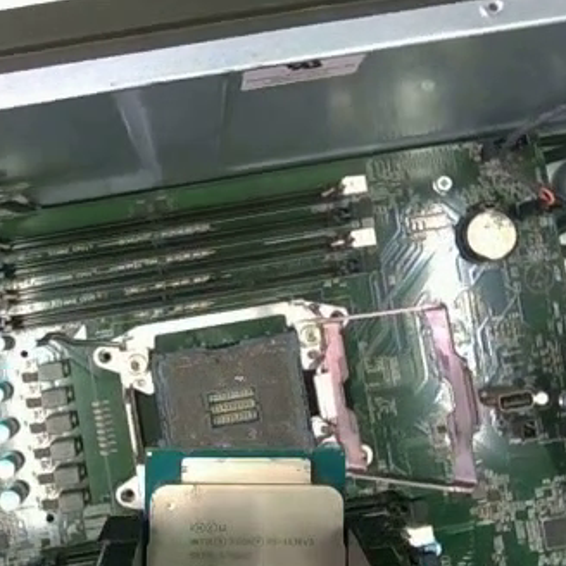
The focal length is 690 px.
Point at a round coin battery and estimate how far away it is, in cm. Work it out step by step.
Position in the image: (487, 232)
Edge pixels: (454, 233), (518, 233)
Apparent size = 518 - 454 = 64 px
Physical size ≈ 2.5 cm
Depth = focal length · physical size / apparent size = 690 · 2.5 / 64 = 27.0 cm
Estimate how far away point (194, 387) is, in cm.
27.4
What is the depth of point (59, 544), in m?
0.274
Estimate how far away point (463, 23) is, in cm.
13.2
